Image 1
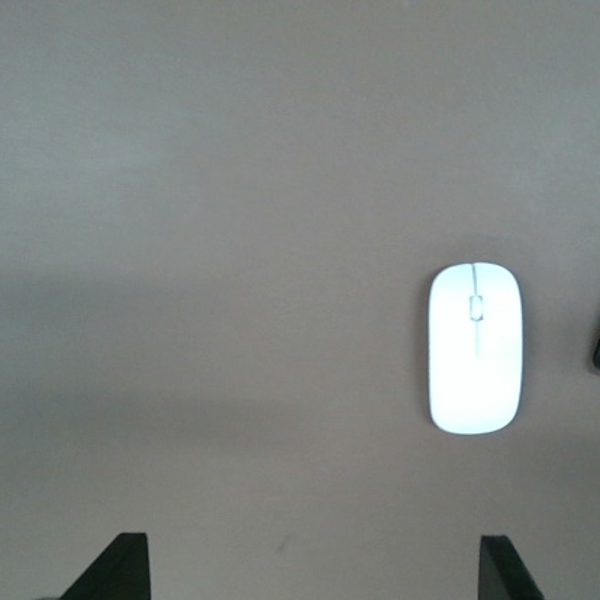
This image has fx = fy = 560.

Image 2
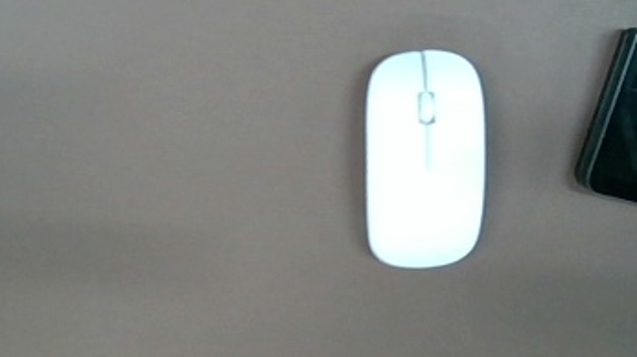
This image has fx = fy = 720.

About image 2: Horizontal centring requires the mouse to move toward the left.
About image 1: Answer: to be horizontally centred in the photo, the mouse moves left.
